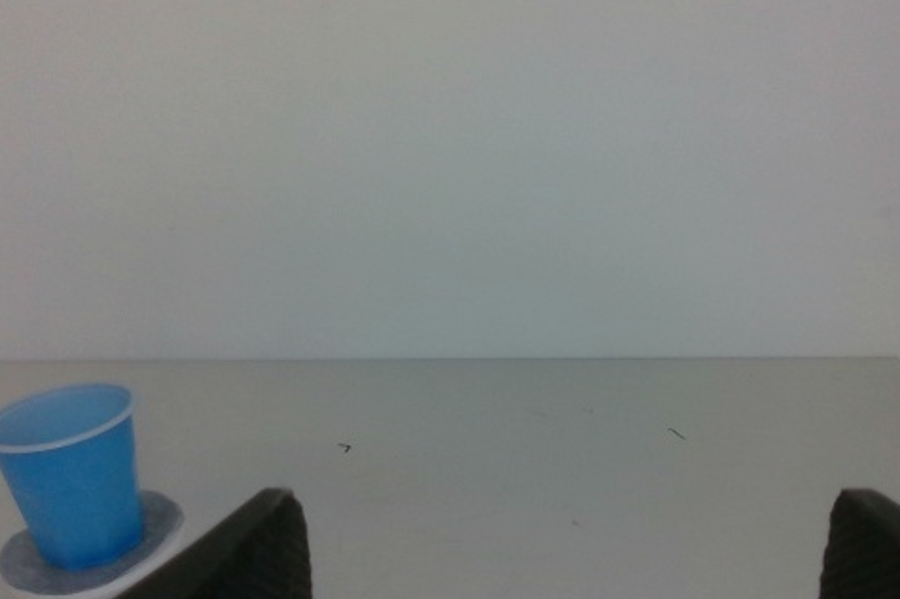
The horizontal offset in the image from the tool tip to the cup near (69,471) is 22 centimeters left.
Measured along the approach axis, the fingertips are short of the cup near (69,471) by 25 centimeters.
